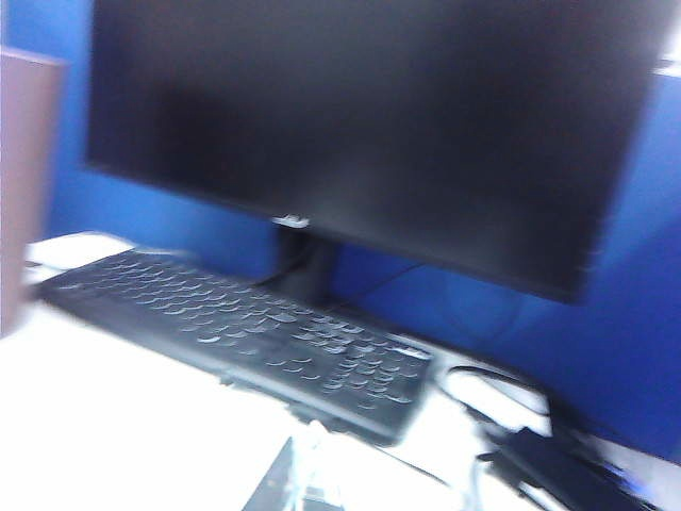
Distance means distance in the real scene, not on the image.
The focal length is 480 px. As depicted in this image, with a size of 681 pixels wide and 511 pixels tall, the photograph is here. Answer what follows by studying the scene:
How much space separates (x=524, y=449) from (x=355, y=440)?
0.461 ft

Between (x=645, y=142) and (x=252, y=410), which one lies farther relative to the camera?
(x=645, y=142)

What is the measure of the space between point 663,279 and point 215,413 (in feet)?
1.703

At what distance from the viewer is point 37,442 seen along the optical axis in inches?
13.64

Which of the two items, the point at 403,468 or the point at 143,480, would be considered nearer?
the point at 143,480

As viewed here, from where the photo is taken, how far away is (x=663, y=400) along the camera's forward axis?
1.955ft

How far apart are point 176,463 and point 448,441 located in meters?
0.234

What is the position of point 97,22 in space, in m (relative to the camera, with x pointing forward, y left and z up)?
(0.582, 0.299, 0.277)

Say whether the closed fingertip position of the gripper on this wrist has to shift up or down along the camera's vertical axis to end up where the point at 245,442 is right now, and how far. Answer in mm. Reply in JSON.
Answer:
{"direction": "down", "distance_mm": 114}

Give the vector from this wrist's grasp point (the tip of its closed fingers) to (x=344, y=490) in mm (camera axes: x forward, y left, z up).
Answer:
(265, -7, -138)

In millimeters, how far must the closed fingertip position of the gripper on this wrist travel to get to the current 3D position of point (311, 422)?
347

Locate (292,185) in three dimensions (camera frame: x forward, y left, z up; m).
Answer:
(0.539, 0.061, 0.076)

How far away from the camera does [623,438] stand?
0.616m

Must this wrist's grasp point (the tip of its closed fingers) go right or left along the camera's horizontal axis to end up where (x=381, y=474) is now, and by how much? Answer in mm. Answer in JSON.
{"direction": "right", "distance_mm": 37}

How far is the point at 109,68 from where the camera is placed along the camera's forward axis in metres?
0.590

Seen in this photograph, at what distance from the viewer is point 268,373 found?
459 millimetres

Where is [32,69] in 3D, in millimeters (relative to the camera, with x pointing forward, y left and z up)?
(385, 249, 146)

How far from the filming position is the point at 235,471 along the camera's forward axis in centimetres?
35.8

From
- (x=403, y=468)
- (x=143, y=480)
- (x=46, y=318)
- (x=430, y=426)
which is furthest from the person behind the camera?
(x=46, y=318)

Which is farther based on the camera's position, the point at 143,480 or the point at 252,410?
the point at 252,410

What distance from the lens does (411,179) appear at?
0.492 meters

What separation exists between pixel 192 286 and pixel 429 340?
1.045ft

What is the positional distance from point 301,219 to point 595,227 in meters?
0.295

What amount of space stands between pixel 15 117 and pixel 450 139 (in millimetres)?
376

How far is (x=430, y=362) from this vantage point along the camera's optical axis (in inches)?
20.68

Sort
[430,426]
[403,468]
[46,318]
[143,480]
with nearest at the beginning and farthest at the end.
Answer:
1. [143,480]
2. [403,468]
3. [430,426]
4. [46,318]

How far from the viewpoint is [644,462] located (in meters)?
0.589
